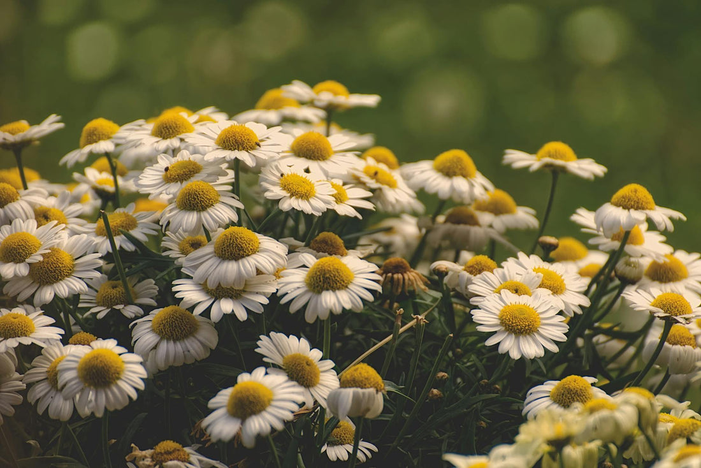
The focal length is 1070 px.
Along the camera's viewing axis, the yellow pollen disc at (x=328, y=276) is 13.9 inches out.
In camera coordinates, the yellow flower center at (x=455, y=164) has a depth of 18.3 inches.
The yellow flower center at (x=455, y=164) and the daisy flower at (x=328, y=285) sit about 5.2 inches from each other.
